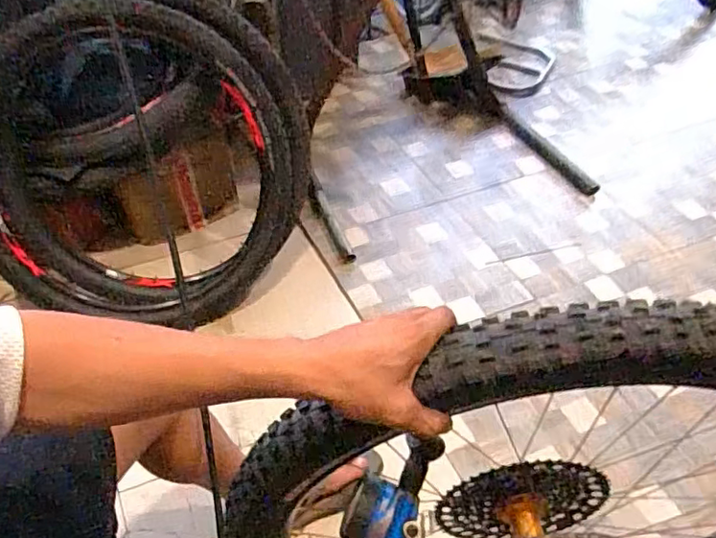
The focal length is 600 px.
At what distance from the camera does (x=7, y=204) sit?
4.290ft

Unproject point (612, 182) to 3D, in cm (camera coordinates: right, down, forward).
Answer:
(69.1, -22.5, 175.8)

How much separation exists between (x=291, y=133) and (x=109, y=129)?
0.407 meters

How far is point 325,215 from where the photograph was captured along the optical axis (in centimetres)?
159.9

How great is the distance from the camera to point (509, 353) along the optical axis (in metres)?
0.455

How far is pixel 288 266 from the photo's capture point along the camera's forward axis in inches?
57.53

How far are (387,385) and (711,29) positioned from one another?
2649 millimetres

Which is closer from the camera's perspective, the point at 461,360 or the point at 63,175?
the point at 461,360

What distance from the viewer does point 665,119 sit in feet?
6.620

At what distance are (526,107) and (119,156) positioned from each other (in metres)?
1.282

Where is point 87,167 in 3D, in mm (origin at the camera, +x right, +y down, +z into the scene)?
(-616, -226, 1334)

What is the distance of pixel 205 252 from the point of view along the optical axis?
157.8 cm

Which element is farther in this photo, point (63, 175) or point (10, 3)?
point (63, 175)

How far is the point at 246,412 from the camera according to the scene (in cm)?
120.2

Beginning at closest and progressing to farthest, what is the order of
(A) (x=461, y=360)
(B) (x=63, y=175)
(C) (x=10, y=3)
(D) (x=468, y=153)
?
(A) (x=461, y=360), (C) (x=10, y=3), (B) (x=63, y=175), (D) (x=468, y=153)

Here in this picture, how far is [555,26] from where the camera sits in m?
2.379

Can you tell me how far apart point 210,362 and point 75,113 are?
3.593ft

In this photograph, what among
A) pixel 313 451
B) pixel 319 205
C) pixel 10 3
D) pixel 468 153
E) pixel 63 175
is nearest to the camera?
pixel 313 451

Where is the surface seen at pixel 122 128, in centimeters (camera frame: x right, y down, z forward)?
(-52.1, -30.1, 130.6)

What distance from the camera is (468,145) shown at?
1883mm

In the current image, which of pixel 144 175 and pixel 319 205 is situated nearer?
pixel 144 175

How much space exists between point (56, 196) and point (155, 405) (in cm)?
111.8

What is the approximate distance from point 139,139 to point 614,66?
168.3 centimetres
